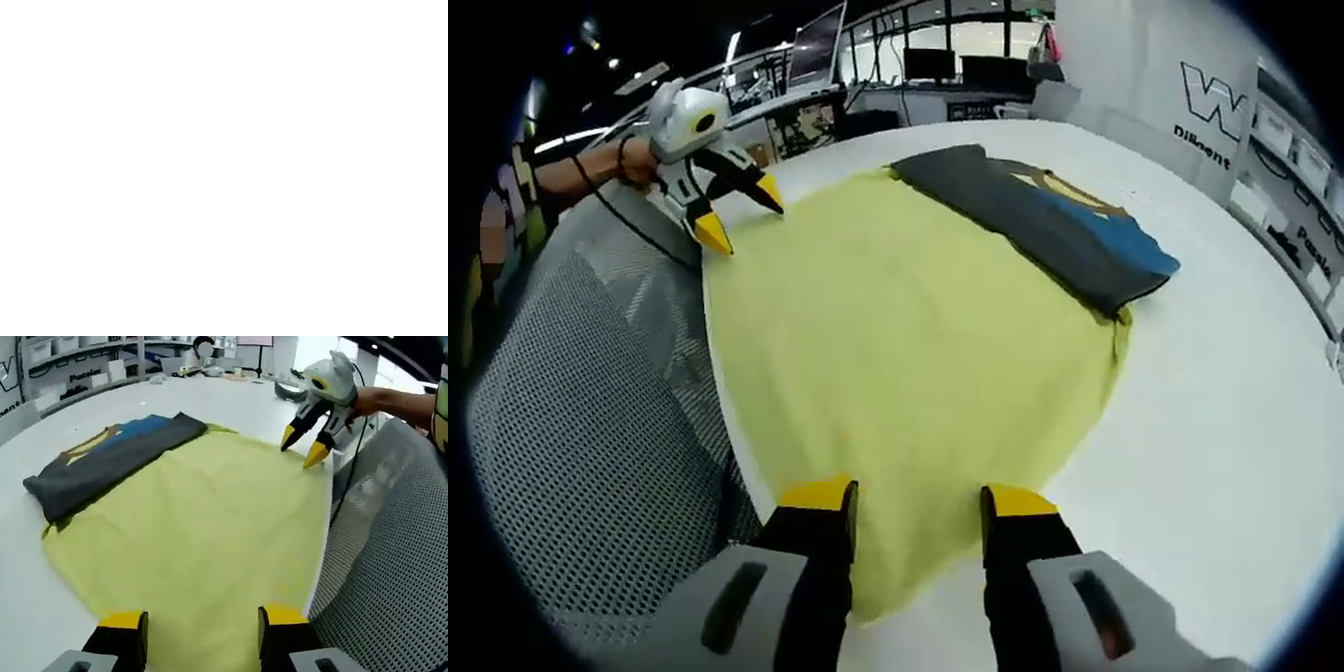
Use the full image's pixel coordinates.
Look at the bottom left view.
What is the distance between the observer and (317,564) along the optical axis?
0.16 meters

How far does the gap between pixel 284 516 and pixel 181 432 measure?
0.762 ft

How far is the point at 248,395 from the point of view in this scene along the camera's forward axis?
2.481ft

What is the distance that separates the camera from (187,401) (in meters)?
0.55

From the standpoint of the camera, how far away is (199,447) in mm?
297

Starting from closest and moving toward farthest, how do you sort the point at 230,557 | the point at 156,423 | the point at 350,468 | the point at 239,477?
the point at 230,557
the point at 239,477
the point at 350,468
the point at 156,423

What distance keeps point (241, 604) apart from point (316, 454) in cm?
24.4

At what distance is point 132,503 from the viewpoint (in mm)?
192

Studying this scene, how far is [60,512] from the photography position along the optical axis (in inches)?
6.11

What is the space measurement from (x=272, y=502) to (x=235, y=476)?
60 mm

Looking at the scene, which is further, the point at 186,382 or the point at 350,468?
the point at 186,382

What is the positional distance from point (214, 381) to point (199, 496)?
1.17 m

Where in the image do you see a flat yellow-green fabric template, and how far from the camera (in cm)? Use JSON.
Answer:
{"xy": [198, 542], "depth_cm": 16.7}

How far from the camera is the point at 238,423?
414mm

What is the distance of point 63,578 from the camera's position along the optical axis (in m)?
0.12

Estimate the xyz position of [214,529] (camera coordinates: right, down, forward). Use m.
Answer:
(-0.008, 0.023, 0.180)

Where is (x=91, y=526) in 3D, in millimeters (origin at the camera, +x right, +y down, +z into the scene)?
(-134, 21, 161)

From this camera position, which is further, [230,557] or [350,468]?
[350,468]
